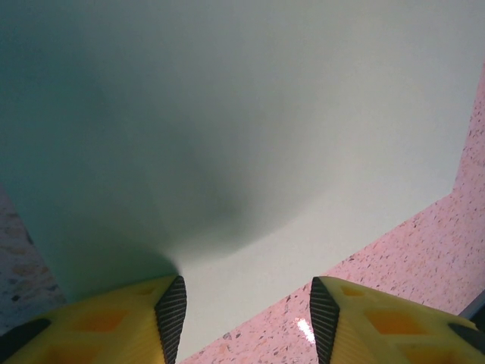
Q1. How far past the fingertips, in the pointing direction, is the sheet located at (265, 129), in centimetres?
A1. 2.0 cm

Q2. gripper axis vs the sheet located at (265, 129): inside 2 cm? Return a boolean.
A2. False

